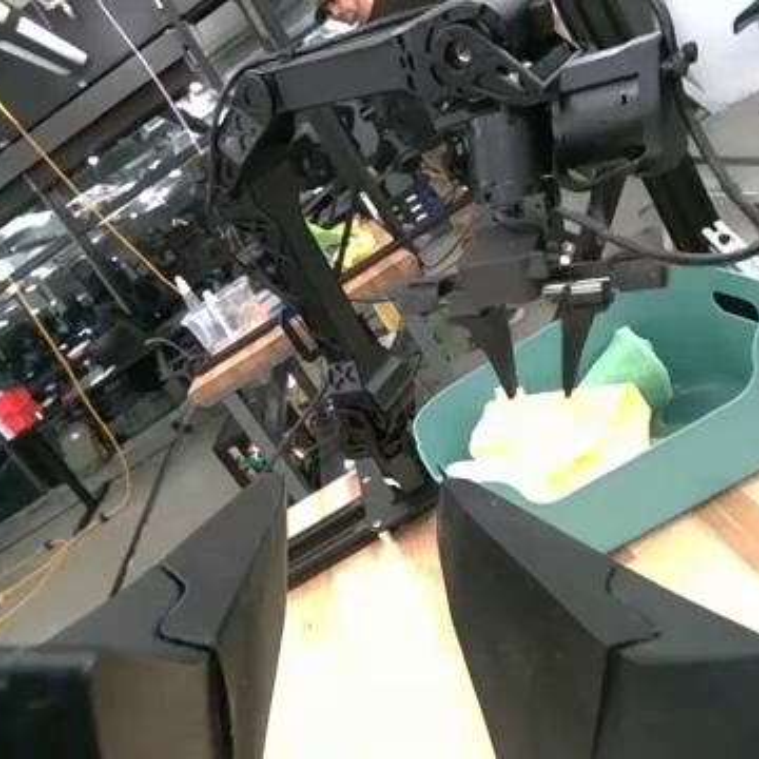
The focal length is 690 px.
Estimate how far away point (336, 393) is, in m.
0.700
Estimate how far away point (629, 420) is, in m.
0.538
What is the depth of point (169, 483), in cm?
438.8
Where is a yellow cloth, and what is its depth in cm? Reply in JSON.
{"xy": [553, 439], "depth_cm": 55.8}
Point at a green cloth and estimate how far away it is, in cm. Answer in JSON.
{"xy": [629, 365], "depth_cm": 57.6}
